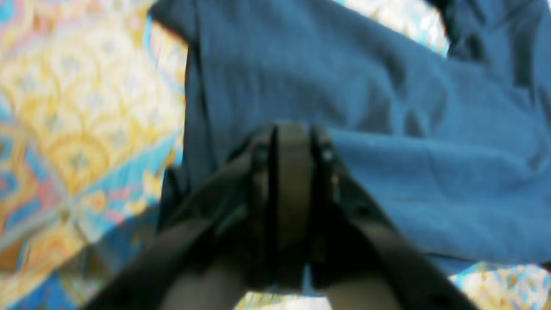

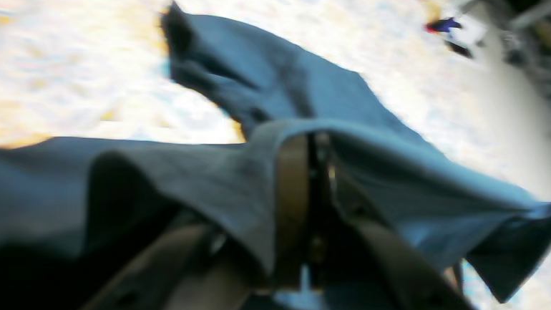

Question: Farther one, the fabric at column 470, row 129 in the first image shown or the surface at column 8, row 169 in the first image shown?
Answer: Looks like the fabric at column 470, row 129 in the first image shown.

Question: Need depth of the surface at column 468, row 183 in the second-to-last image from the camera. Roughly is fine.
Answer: Estimated at 36 cm.

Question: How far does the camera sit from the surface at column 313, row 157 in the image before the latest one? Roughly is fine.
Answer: Looks like 11 cm.

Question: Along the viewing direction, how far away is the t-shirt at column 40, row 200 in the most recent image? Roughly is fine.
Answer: It's about 26 cm away.

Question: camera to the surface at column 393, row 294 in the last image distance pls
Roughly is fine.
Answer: 6 cm or so.

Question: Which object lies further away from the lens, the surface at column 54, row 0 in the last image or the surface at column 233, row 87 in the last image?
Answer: That's the surface at column 233, row 87 in the last image.

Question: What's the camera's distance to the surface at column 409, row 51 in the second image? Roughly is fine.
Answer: 80 cm.

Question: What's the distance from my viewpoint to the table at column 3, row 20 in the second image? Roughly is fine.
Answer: Depth: 33 cm.

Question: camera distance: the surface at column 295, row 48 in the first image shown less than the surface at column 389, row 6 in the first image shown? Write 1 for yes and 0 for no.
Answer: 1

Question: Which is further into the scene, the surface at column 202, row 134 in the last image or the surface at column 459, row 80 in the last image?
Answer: The farther one is the surface at column 459, row 80 in the last image.

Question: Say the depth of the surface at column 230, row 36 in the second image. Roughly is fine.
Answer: I'd say 47 cm.

